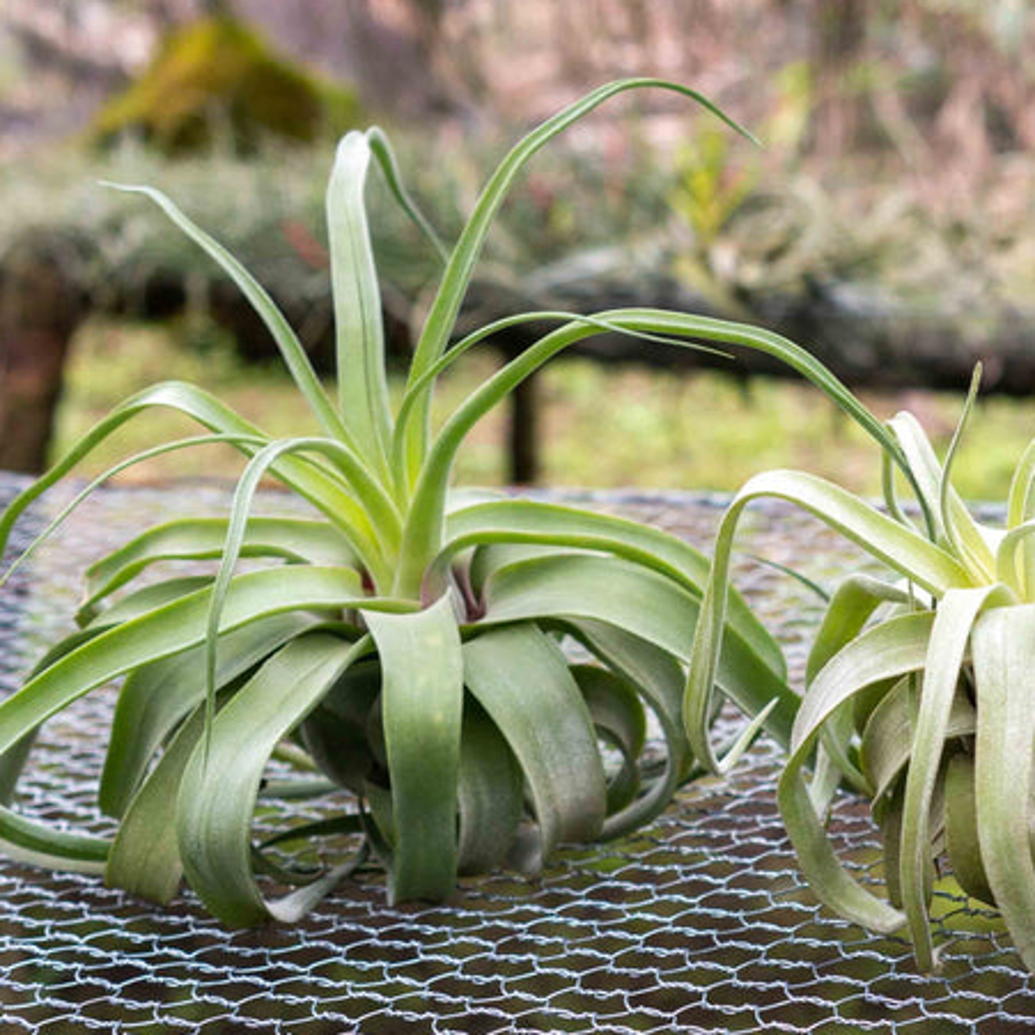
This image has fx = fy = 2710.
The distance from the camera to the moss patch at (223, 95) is 132.7 in.
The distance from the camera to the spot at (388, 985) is 59.2 in.
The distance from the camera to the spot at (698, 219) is 99.8 in.
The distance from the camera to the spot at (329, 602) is 59.8 in.
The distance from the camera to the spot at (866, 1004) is 58.4 in.
